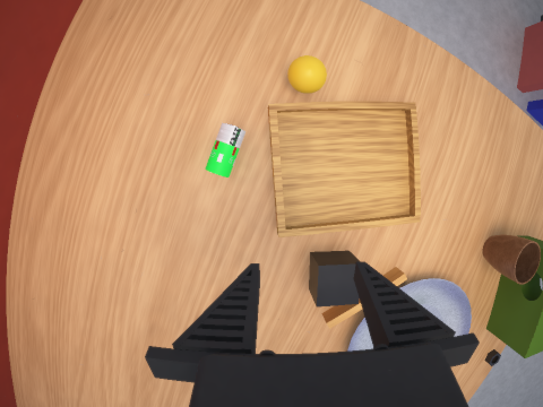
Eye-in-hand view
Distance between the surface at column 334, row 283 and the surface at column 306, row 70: 8.3 inches
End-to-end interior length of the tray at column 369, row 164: 5.8 inches
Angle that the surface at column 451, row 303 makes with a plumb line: 72 degrees
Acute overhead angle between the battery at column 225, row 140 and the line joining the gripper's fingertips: 69 degrees
